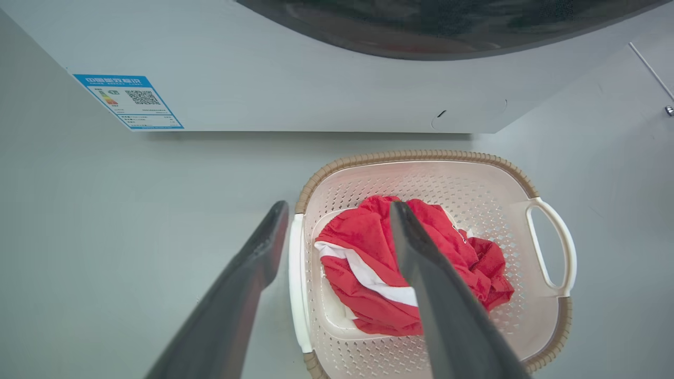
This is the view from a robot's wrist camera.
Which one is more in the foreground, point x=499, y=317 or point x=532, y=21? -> Point x=532, y=21
